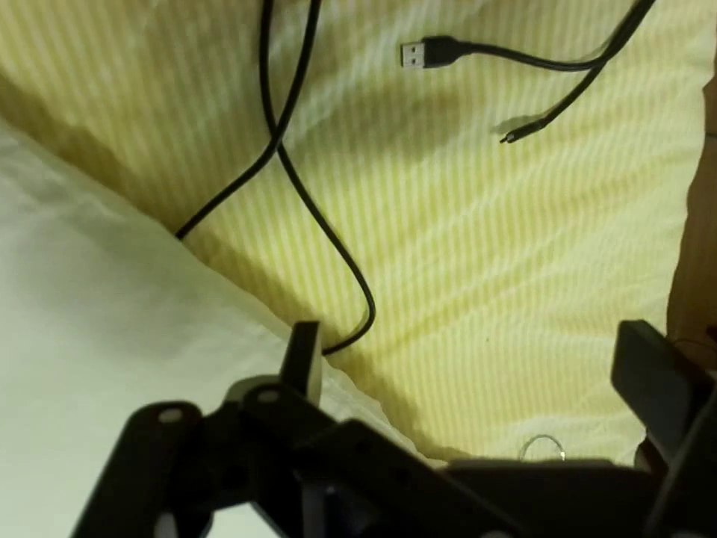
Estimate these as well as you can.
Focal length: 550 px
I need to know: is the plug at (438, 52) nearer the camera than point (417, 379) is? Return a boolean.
true
